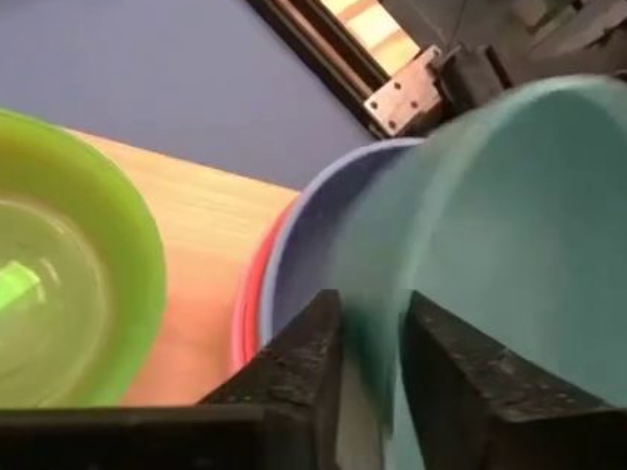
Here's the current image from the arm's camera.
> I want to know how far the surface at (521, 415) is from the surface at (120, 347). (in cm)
15.3 centimetres.
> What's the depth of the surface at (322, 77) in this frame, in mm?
545 millimetres.
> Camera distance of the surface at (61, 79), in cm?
39.8 centimetres.
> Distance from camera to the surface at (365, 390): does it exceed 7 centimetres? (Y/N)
Y.
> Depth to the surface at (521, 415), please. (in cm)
5.5 centimetres.
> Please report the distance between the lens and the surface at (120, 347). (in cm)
17.4 centimetres.
